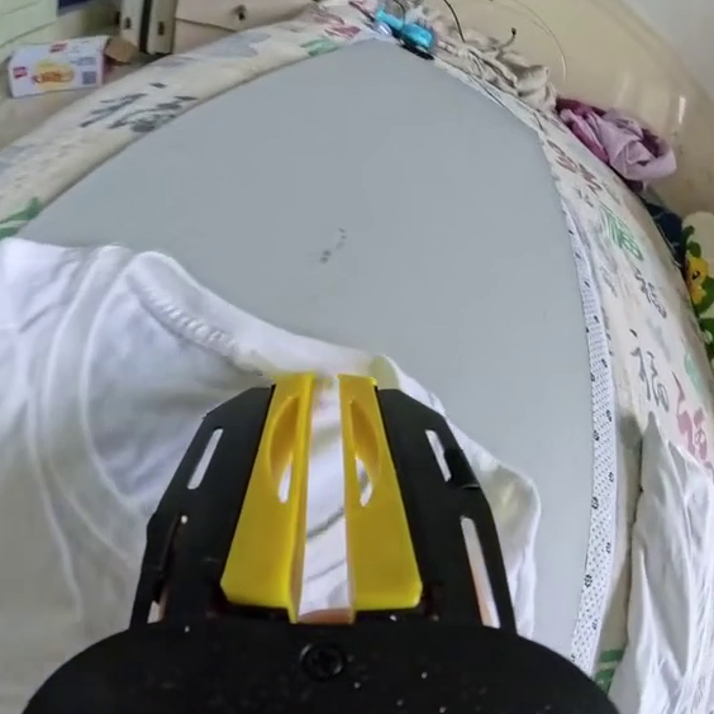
Find the distance between the spot at pixel x=433, y=247 and the camera. (Unit: centimeters) 27.5 centimeters
Find the distance between the spot at pixel x=351, y=223 and the camera. (Unit: centimeters) 24.9 centimeters
Find the distance between the spot at pixel x=213, y=505 and the camera. (Unit: centimeters) 6.9 centimeters
Find the distance between the spot at pixel x=517, y=155 and the camera. (Unit: centimeters) 51.7 centimeters
Find the distance between the spot at pixel x=280, y=531 and the camera. (Unit: centimeters) 6.5 centimeters
Find the distance between the spot at pixel x=233, y=572 and the camera. (Unit: centimeters) 5.6 centimeters
camera to the spot at pixel x=323, y=252 distance pls
(Unit: centimeters) 22.4 centimeters
How distant is the spot at pixel x=323, y=252 from the spot at pixel x=213, y=505 (centimeters)? 18.4 centimeters
